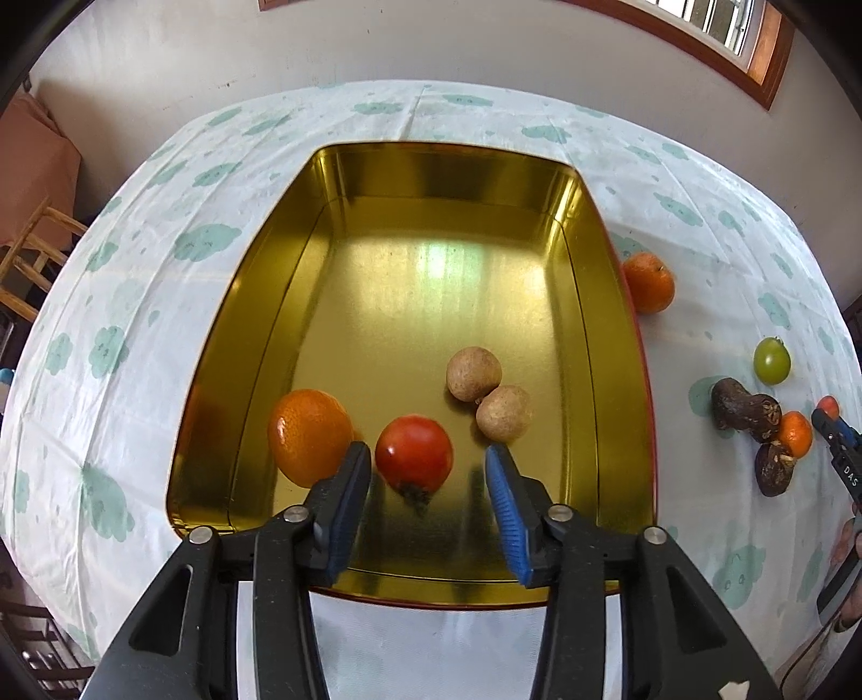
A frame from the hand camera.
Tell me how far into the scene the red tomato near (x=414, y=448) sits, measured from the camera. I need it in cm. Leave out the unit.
11.9
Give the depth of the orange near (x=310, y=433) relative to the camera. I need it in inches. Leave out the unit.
4.6
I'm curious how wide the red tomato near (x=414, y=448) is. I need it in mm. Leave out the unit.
31
